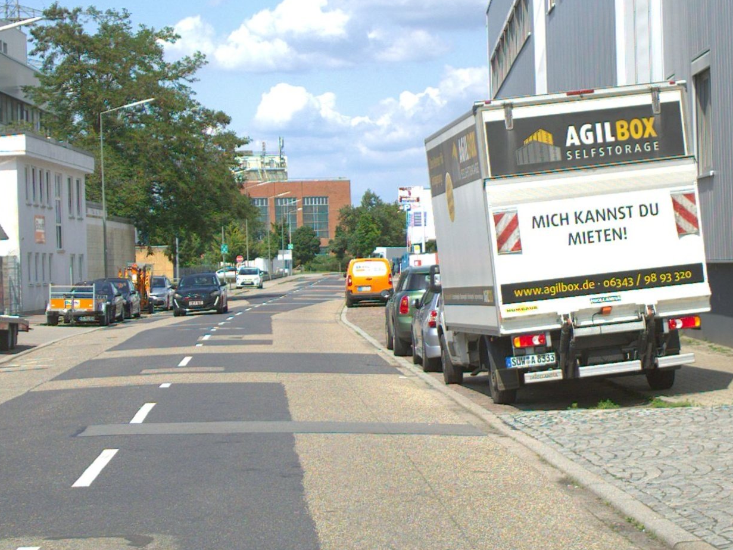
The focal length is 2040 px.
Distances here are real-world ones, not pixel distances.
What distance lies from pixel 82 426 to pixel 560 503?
24.6ft

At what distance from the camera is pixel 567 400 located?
76.8 feet

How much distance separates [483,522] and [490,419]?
28.2 feet

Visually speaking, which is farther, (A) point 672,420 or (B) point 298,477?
(A) point 672,420

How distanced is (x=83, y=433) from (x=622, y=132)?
6506 millimetres

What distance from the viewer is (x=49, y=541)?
1157cm

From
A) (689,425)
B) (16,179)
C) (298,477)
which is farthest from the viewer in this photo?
(16,179)

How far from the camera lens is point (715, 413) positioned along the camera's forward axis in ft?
63.3

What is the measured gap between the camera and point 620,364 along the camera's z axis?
71.0 ft

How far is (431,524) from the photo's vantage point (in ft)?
40.1

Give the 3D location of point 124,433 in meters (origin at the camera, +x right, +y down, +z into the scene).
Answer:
(-2.24, 1.46, 18.85)

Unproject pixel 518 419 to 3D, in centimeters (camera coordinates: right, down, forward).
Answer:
(154, 145, 2070)

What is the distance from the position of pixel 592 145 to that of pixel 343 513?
31.7 feet

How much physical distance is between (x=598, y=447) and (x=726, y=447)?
1.33m

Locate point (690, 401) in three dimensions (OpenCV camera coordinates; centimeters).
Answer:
(339, 131, 2148)

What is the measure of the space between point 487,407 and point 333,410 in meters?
1.82

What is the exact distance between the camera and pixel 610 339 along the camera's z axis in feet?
75.5

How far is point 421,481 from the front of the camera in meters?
14.7

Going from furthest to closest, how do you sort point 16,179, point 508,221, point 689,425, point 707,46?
point 16,179 > point 707,46 > point 508,221 > point 689,425

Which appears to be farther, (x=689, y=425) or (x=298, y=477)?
(x=689, y=425)

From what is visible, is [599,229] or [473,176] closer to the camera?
[599,229]

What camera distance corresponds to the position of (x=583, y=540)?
457 inches

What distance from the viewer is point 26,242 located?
70.1 meters
